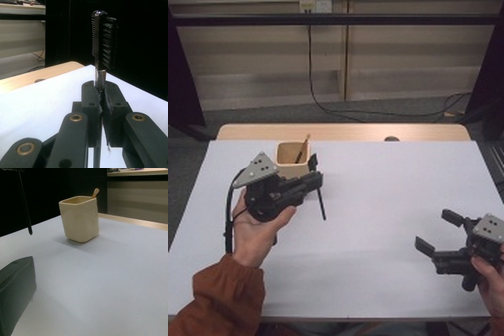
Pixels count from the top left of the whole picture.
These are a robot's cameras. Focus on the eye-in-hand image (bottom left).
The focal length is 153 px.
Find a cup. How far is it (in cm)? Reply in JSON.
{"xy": [80, 219], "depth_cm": 38.6}
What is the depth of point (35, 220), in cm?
91.6
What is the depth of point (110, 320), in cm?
21.4
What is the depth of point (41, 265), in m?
0.352
